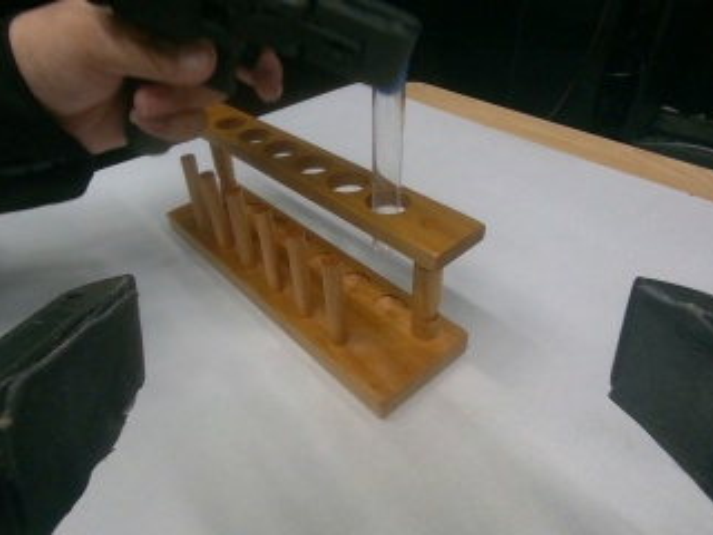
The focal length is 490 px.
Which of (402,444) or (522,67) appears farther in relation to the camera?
(522,67)

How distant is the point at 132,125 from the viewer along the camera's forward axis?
0.248 meters

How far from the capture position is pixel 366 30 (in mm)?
184

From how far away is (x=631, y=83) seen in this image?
1.483 meters

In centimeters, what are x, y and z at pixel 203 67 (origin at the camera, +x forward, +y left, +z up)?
(19.9, 6.4, 8.4)

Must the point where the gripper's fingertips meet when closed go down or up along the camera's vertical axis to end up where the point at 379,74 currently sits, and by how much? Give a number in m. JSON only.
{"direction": "up", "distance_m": 0.083}

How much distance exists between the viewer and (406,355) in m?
0.257

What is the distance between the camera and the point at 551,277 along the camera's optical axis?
12.81 inches

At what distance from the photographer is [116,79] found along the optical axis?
0.717 ft

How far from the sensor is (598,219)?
0.375 m

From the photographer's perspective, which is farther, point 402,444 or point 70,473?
point 402,444

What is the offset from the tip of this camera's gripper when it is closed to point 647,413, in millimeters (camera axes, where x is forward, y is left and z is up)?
(-32, -45, -17)

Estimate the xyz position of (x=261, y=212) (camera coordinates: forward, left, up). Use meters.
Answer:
(0.266, 0.053, 0.030)

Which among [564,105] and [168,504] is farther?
[564,105]

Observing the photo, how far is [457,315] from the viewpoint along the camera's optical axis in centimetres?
30.1

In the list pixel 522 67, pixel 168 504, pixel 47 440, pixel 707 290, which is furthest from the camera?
pixel 522 67

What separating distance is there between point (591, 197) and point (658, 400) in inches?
14.18

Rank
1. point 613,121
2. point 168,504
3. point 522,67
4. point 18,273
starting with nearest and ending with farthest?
point 168,504 < point 18,273 < point 522,67 < point 613,121

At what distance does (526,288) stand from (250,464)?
0.655 ft

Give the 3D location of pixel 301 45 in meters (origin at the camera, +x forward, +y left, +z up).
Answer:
(0.188, 0.022, 0.087)

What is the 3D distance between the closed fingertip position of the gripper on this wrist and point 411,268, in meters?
0.227

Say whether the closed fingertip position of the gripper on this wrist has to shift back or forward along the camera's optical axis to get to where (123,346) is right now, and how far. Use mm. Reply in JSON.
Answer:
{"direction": "back", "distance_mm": 33}

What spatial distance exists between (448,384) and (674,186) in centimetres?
32.8

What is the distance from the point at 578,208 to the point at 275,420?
28.6 cm

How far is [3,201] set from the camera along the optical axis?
25.9cm

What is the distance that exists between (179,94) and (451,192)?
25.2cm

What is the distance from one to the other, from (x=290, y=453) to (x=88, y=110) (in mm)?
198
